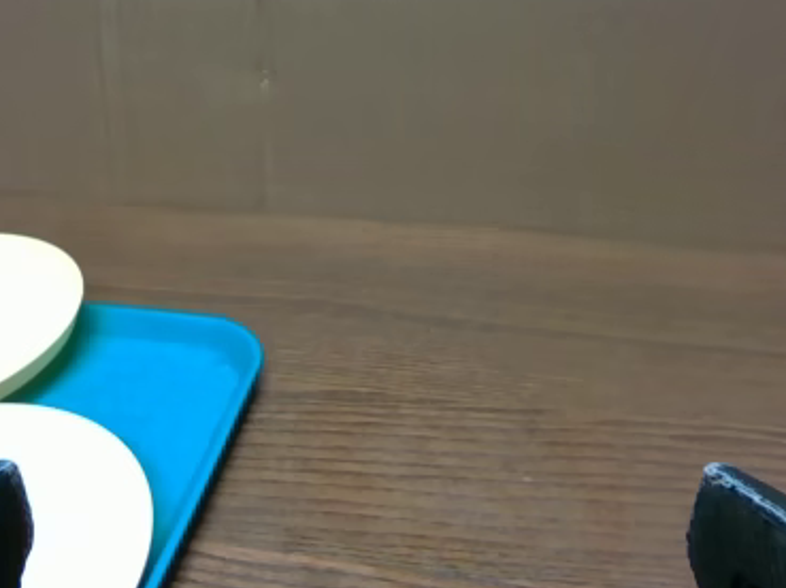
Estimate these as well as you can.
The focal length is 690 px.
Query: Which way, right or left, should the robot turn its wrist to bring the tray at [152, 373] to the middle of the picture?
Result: left
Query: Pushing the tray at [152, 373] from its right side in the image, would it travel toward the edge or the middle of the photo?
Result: the edge
